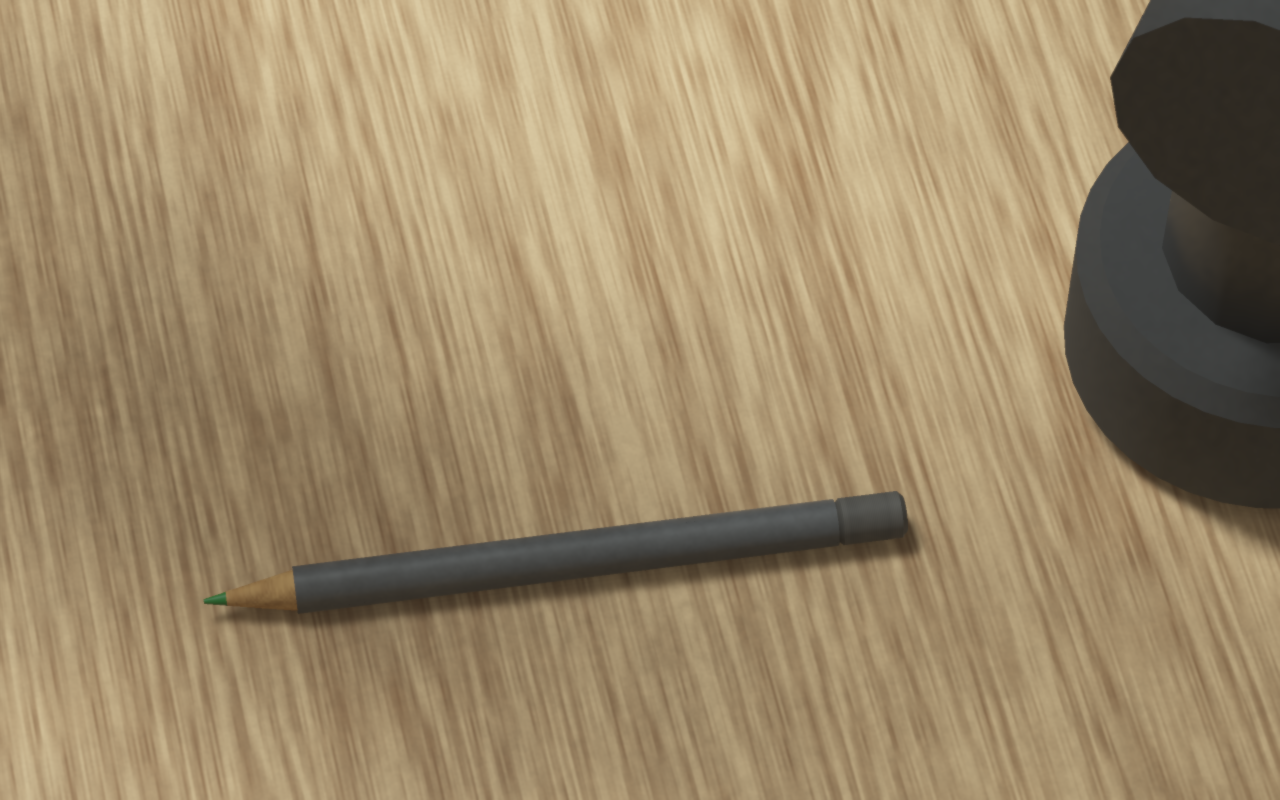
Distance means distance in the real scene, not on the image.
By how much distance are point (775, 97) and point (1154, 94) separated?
14.4 centimetres

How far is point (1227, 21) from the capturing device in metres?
0.719

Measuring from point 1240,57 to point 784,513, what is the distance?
0.444ft

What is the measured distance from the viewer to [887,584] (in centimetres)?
81.2

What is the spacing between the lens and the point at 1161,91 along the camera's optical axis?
2.430 ft

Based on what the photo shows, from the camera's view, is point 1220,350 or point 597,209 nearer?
point 1220,350

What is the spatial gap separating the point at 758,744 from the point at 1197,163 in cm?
13.2

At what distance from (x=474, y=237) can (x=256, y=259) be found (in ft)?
0.138

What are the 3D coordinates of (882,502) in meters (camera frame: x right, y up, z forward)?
(0.044, -0.019, 0.812)

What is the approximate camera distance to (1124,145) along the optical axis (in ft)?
2.846

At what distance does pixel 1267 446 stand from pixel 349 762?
0.174 meters

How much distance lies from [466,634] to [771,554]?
58mm

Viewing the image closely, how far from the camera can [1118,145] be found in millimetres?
867

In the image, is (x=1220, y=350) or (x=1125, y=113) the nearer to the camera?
(x=1125, y=113)

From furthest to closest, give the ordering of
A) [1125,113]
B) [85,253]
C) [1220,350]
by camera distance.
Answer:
[85,253] > [1220,350] > [1125,113]

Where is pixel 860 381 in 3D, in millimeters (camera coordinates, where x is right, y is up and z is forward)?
(41, 3, 837)

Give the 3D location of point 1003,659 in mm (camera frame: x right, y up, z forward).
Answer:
(66, -47, 804)

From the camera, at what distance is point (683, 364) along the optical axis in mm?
839

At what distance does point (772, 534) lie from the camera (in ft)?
2.655

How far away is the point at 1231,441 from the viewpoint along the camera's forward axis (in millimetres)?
801

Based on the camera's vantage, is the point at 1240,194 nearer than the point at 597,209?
Yes

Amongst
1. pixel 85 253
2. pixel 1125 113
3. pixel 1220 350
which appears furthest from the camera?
pixel 85 253

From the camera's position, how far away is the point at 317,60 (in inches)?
34.57
